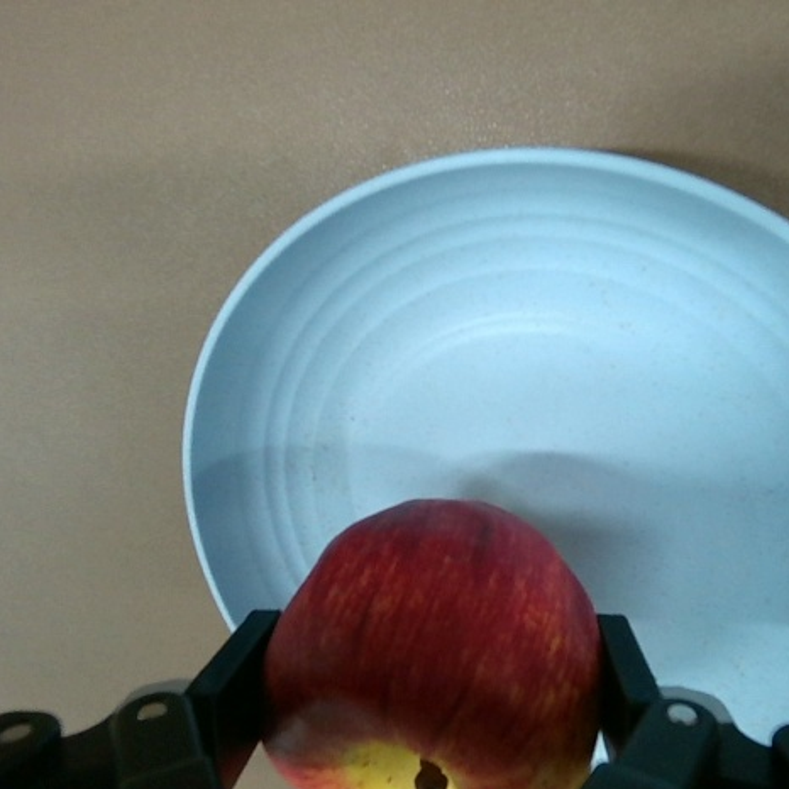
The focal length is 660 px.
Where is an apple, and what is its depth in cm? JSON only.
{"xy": [434, 656], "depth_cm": 11.3}
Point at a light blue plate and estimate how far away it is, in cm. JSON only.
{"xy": [588, 342], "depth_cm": 15.9}
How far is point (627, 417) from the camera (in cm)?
16.2
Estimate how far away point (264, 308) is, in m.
0.165
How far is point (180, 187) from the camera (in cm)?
18.6
